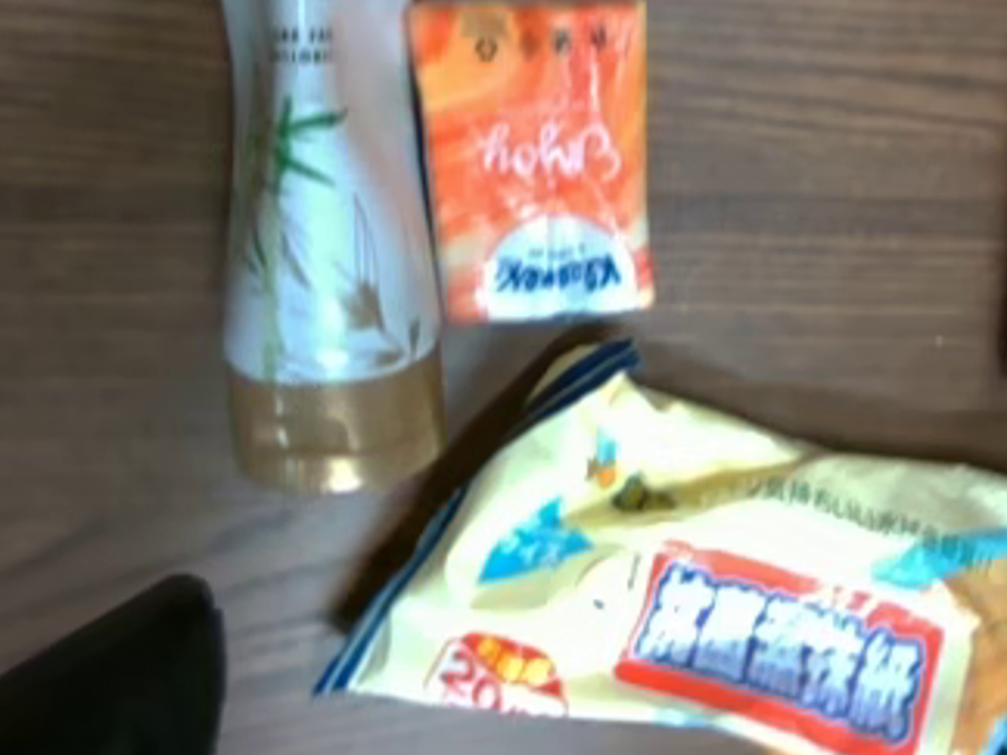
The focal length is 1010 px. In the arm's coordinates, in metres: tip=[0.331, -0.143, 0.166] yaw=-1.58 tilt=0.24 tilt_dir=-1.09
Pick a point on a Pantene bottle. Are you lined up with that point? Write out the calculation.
Pantene bottle: at (312, 122)
Going straight down, the gripper lands at: (509, 212)
Offset right in the picture ≈ -0.037 m
Offset up in the picture ≈ 0.027 m
Picture right, in the arm's axes = (cos(yaw), sin(yaw)) = (cos(-1.58), sin(-1.58)) = (-0.009, -1.000)
Picture up, in the arm's axes = (-sin(yaw), cos(yaw)) = (1.000, -0.009)
Move = offset right × picture right + offset up × picture up = -0.037 × (-0.009, -1.000) + 0.027 × (1.000, -0.009) = (0.027, 0.037) m
Goal = tip + move = (0.331, -0.143) + (0.027, 0.037) = (0.358, -0.106) m
Distance to move = √(0.027² + 0.037²) = 0.046 m
Lined up (within 0.02 m)? 0.046 ≥ 0.02, so no
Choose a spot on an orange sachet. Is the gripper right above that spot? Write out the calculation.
Orange sachet: at (539, 156)
Going straight down, the gripper lands at: (509, 212)
Offset right in the picture ≈ 0.007 m
Offset up in the picture ≈ 0.013 m
Picture right, in the arm's axes = (cos(yaw), sin(yaw)) = (cos(-1.58), sin(-1.58)) = (-0.009, -1.000)
Picture up, in the arm's axes = (-sin(yaw), cos(yaw)) = (1.000, -0.009)
Move = offset right × picture right + offset up × picture up = 0.007 × (-0.009, -1.000) + 0.013 × (1.000, -0.009) = (0.013, -0.007) m
Goal = tip + move = (0.331, -0.143) + (0.013, -0.007) = (0.344, -0.150) m
Distance to move = √(0.013² + (-0.007)²) = 0.015 m
Lined up (within 0.02 m)? 0.015 < 0.02, so yes
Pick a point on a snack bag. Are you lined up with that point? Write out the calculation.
Snack bag: at (772, 601)
Going straight down, the gripper lands at: (509, 212)
Offset right in the picture ≈ 0.067 m
Offset up in the picture ≈ -0.111 m
Picture right, in the arm's axes = (cos(yaw), sin(yaw)) = (cos(-1.58), sin(-1.58)) = (-0.009, -1.000)
Picture up, in the arm's axes = (-sin(yaw), cos(yaw)) = (1.000, -0.009)
Move = offset right × picture right + offset up × picture up = 0.067 × (-0.009, -1.000) + (-0.111) × (1.000, -0.009) = (-0.112, -0.066) m
Goal = tip + move = (0.331, -0.143) + (-0.112, -0.066) = (0.219, -0.209) m
Distance to move = √((-0.112)² + (-0.066)²) = 0.130 m
Lined up (within 0.02 m)? 0.130 ≥ 0.02, so no
